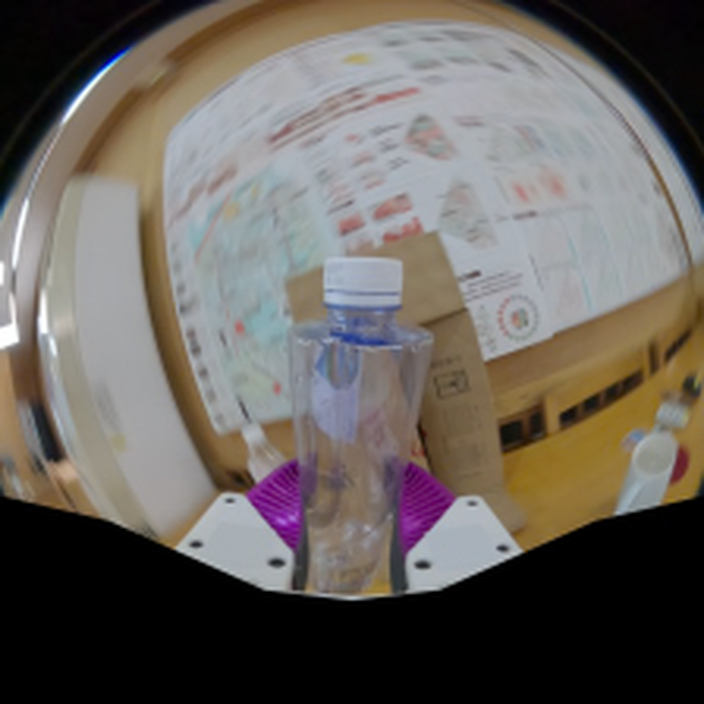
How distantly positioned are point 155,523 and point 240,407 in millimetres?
416

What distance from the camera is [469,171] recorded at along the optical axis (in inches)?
16.73

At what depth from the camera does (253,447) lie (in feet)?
1.258

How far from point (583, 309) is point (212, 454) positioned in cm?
103.9

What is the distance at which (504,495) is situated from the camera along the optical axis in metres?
0.330

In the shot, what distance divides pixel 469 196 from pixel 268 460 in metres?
0.587

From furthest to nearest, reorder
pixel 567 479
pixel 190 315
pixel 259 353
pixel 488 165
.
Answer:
pixel 190 315 > pixel 259 353 > pixel 488 165 > pixel 567 479

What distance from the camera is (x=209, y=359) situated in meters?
0.650

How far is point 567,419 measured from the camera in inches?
18.29

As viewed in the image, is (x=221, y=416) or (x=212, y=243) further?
(x=221, y=416)

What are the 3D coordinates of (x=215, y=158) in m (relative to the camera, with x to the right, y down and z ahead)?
(-0.403, -0.565, 0.577)

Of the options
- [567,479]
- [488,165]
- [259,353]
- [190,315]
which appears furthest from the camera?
[190,315]

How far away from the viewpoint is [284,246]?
0.558 m

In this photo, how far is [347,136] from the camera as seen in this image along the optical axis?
0.478 meters

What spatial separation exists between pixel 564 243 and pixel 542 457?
0.419 m

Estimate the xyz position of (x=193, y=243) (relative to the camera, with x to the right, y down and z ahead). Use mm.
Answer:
(-442, -298, 628)

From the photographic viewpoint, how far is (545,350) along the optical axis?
0.461 meters

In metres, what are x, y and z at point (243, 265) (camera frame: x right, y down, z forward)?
(-0.256, -0.201, 0.591)

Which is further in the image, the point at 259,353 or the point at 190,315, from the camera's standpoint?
the point at 190,315

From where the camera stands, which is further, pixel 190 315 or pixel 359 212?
pixel 190 315

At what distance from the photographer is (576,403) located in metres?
0.452

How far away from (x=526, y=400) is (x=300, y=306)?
48.1cm

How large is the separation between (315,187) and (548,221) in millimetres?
498
